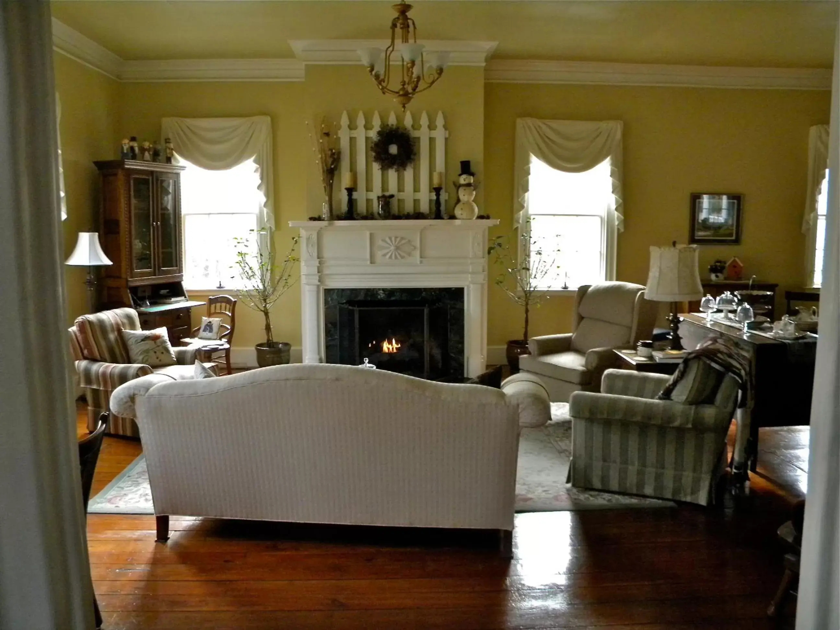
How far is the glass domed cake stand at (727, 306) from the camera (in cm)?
463.3
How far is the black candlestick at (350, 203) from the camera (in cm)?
602.0
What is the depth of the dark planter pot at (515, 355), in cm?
652.7
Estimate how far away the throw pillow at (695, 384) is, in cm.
341.4
